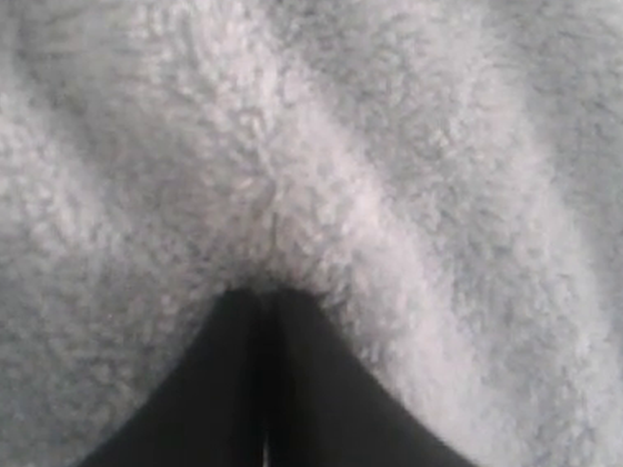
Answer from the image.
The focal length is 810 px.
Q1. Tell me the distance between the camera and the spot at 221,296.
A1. approx. 11.3 cm

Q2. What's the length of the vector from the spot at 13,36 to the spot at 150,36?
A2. approx. 1.7 cm

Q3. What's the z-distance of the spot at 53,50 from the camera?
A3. approx. 9.9 cm

